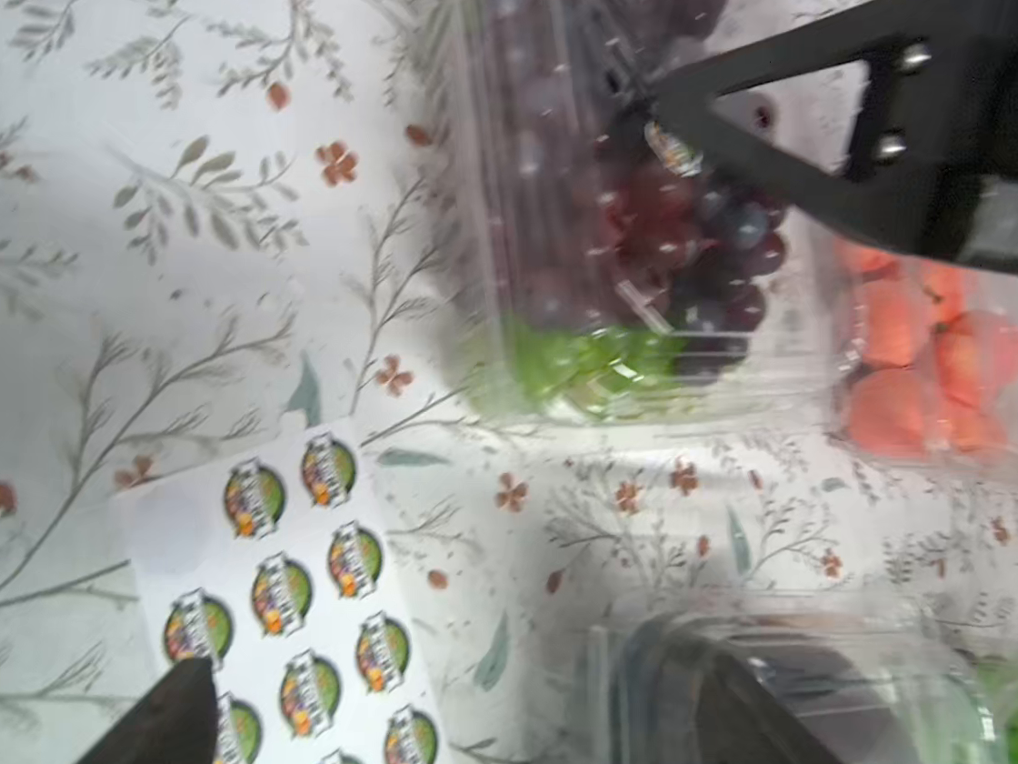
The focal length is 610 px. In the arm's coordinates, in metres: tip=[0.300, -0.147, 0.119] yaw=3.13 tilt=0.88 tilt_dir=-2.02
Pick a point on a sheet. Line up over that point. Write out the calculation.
Sheet: at (303, 633)
Going straight down, the gripper lands at: (308, 615)
Offset right in the picture ≈ -0.001 m
Offset up in the picture ≈ -0.004 m
Picture right, in the arm's axes = (cos(yaw), sin(yaw)) = (cos(3.13), sin(3.13)) = (-1.000, 0.012)
Picture up, in the arm's axes = (-sin(yaw), cos(yaw)) = (-0.012, -1.000)
Move = offset right · picture right + offset up · picture up = -0.001 · (-1.000, 0.012) + (-0.004) · (-0.012, -1.000) = (0.001, 0.004) m
New position = tip + move = (0.300, -0.147) + (0.001, 0.004) = (0.301, -0.143) m
Length of the move = √(0.001² + 0.004²) = 0.004 m
Lined up before the move (within 0.02 m)? 0.004 < 0.02, so yes
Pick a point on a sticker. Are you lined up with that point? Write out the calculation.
Sticker: at (673, 146)
Going straight down, the gripper lands at: (308, 615)
Offset right in the picture ≈ 0.086 m
Offset up in the picture ≈ 0.134 m
Picture right, in the arm's axes = (cos(yaw), sin(yaw)) = (cos(3.13), sin(3.13)) = (-1.000, 0.012)
Picture up, in the arm's axes = (-sin(yaw), cos(yaw)) = (-0.012, -1.000)
Move = offset right · picture right + offset up · picture up = 0.086 · (-1.000, 0.012) + 0.134 · (-0.012, -1.000) = (-0.088, -0.133) m
New position = tip + move = (0.300, -0.147) + (-0.088, -0.133) = (0.212, -0.280) m
Length of the move = √((-0.088)² + (-0.133)²) = 0.159 m
Lined up (within 0.02 m)? 0.159 ≥ 0.02, so no
